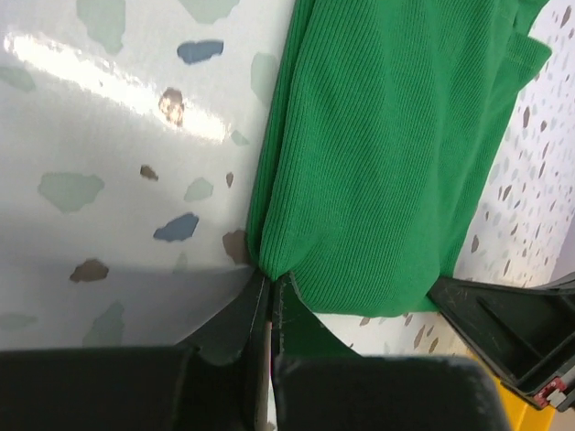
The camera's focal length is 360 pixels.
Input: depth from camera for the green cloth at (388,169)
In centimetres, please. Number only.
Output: 16.2
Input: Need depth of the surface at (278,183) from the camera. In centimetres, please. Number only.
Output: 13.7
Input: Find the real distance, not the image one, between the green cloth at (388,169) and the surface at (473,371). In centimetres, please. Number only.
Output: 13.7
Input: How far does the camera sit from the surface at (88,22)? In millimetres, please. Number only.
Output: 91
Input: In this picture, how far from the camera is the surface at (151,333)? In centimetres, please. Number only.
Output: 12.5
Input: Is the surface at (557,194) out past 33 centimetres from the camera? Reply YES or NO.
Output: YES
